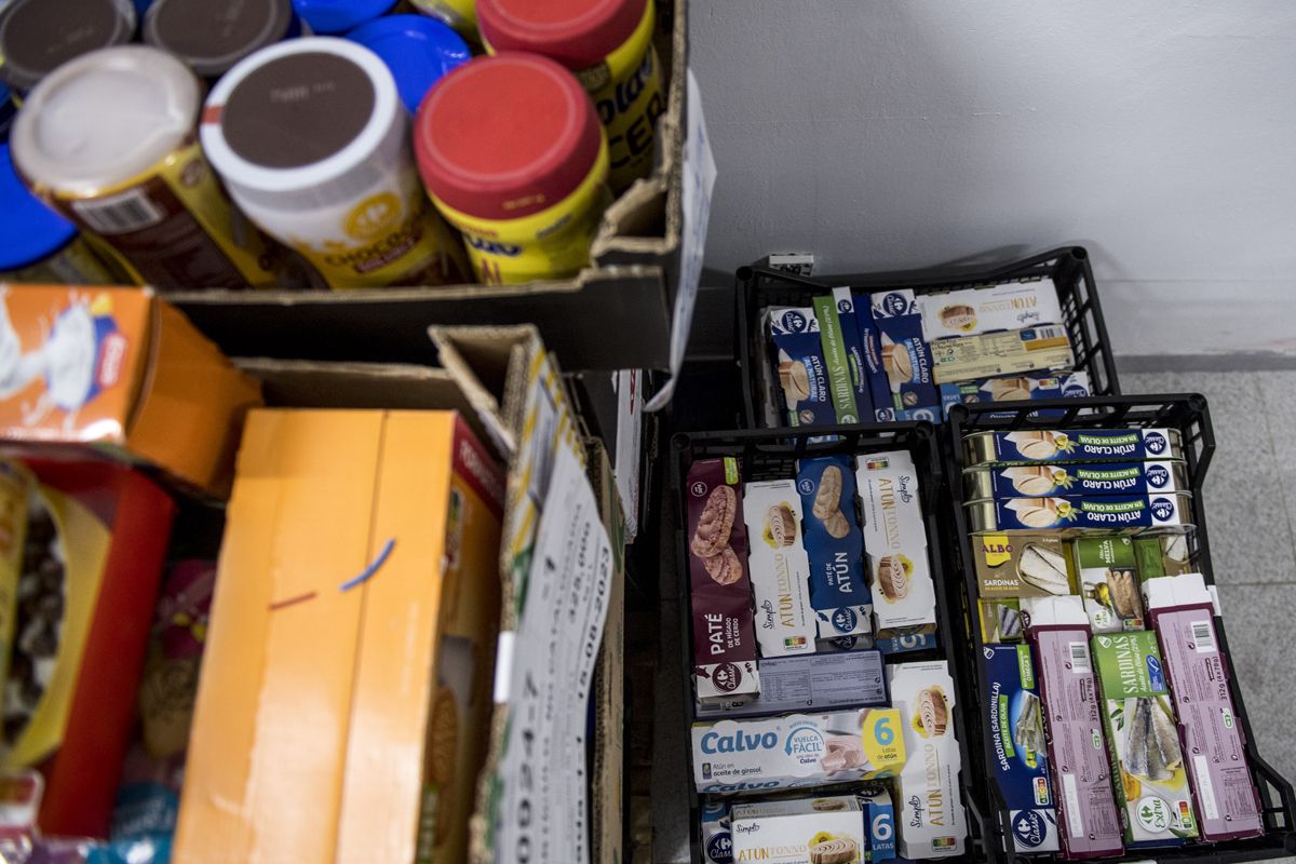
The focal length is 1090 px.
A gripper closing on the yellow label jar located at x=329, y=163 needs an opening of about 92 mm.
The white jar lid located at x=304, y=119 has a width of 99 mm.
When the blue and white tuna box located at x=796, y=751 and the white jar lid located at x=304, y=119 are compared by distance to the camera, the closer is the white jar lid.
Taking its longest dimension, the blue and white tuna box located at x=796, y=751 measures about 177 mm.
